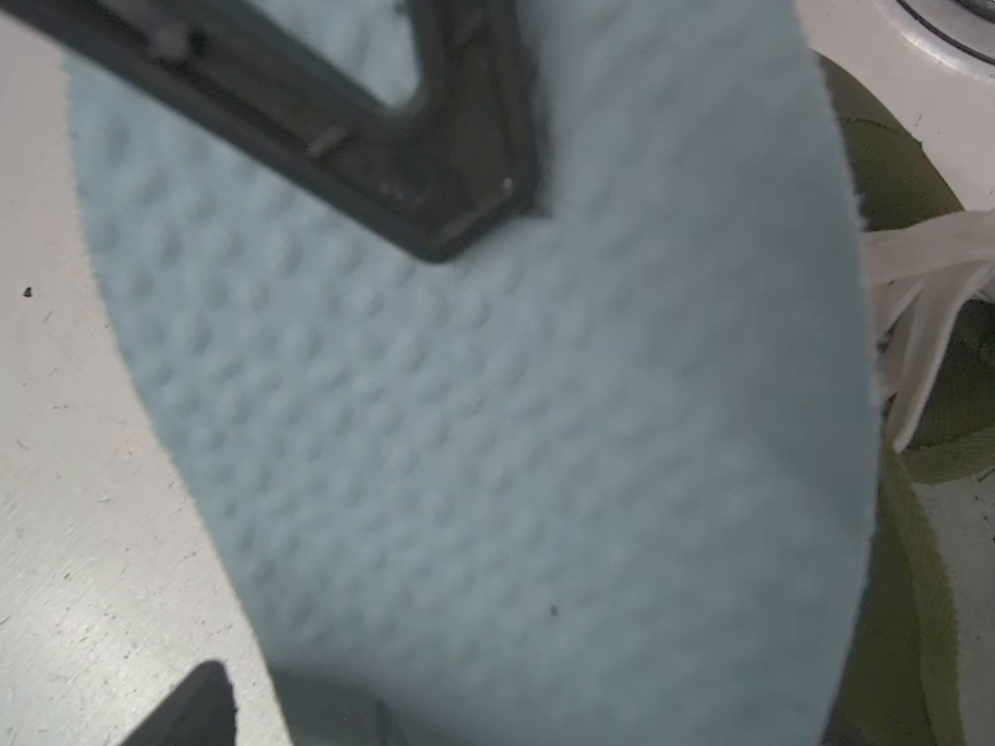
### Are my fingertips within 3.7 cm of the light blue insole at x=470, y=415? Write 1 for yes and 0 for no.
0

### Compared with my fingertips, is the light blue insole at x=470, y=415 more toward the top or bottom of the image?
top

